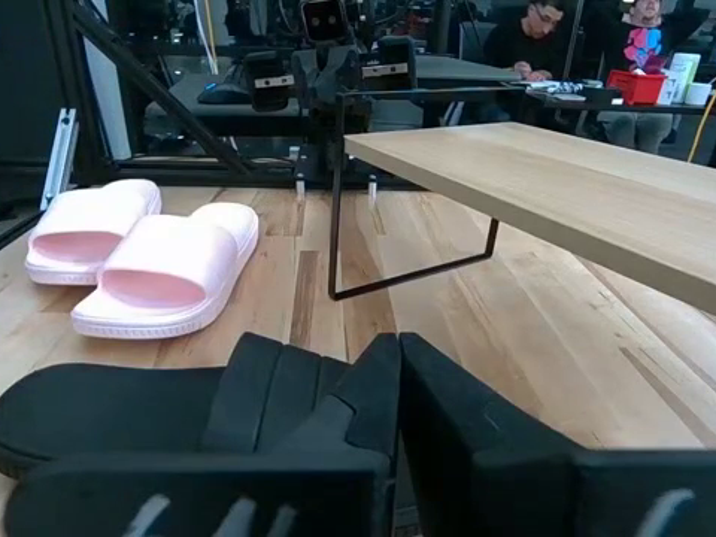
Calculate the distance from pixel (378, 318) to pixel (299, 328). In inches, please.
My estimate is 2.7 in.
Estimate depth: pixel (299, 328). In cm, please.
40.1 cm.
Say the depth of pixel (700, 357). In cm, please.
I'd estimate 38.3 cm.
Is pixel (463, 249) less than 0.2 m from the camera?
Nope.
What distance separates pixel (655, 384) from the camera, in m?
Roughly 0.353 m.
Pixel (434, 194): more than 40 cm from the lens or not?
Yep.
